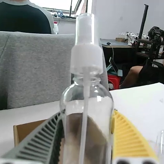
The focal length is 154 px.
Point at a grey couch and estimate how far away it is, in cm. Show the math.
Position in the image: (15, 68)
Edge pixels: (24, 33), (24, 106)
Size in the image = 106 - 33 = 73 px
Physical size ≈ 21.8 cm
Depth = focal length × physical size / size in the image = 154 × 21.8 / 73 = 46.0 cm
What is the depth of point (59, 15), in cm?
214.6
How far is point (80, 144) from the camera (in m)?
0.11
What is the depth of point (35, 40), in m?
0.43
